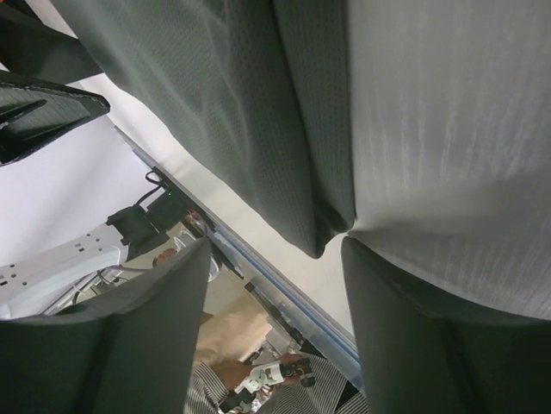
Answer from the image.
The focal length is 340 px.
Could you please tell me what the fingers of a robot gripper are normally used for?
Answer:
They are used for grasping and holding objects.
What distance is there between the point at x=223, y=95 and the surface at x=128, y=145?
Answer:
31.8 inches.
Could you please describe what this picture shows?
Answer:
A close-up view between two dark gripper fingers shows a dark grey-green piece of fabric on a pale table, with another gripper and some robot equipment in the background.
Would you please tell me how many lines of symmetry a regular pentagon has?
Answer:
A regular pentagon has five lines of symmetry.
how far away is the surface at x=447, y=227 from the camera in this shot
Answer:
3.8 inches.
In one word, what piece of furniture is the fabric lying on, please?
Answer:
Table
